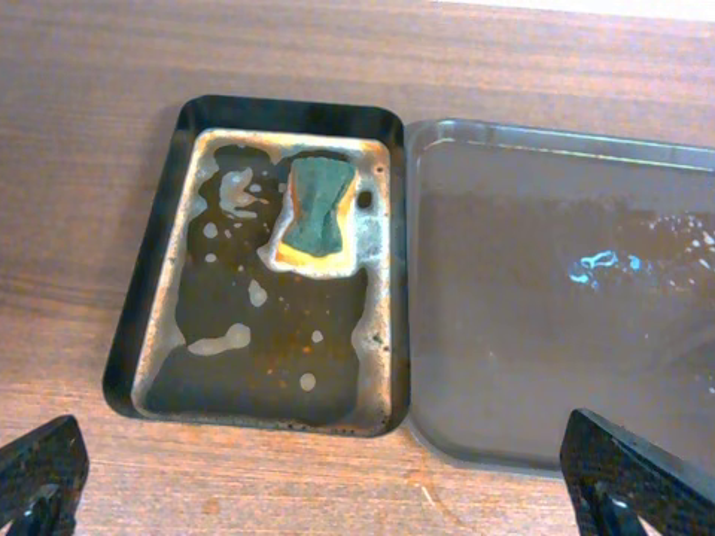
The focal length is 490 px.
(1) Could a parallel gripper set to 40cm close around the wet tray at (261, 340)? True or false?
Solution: true
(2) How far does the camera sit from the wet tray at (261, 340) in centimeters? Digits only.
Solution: 34.1
